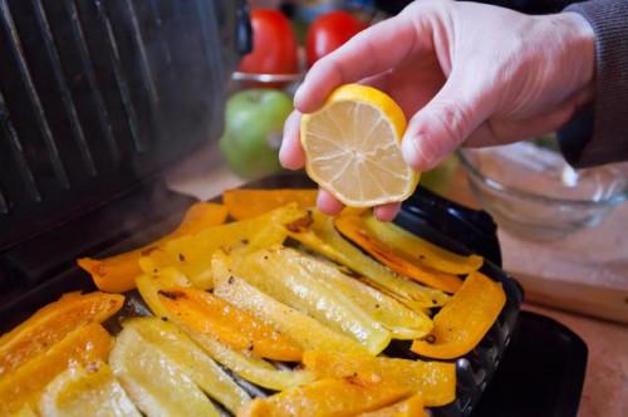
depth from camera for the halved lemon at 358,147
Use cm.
45.1 cm
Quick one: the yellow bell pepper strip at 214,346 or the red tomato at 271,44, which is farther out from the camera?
The red tomato
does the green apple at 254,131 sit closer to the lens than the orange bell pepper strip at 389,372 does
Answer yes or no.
No
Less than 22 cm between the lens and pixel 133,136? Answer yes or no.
No
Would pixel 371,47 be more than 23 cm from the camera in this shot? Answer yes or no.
Yes
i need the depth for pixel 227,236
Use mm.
509 mm
